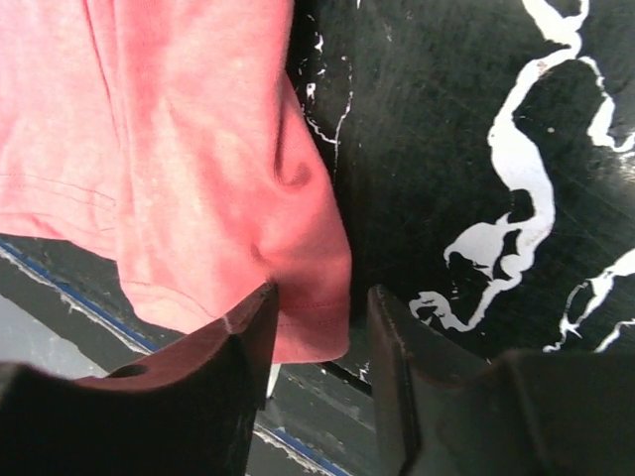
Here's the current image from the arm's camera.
Looking through the camera, the spot at pixel 41,159 is about twenty-one centimetres away.
The spot at pixel 275,258 lies at a distance from the spot at pixel 41,159 of about fourteen centimetres.
Looking through the camera, the spot at pixel 62,74 is about eighteen centimetres away.
In terms of distance to the camera, between the spot at pixel 184,371 and the spot at pixel 448,323 the larger belongs to the spot at pixel 448,323.
The z-distance from the camera to the spot at pixel 390,167 is thirteen centimetres.
The distance from the spot at pixel 390,167 to the spot at pixel 201,314 is ten centimetres.
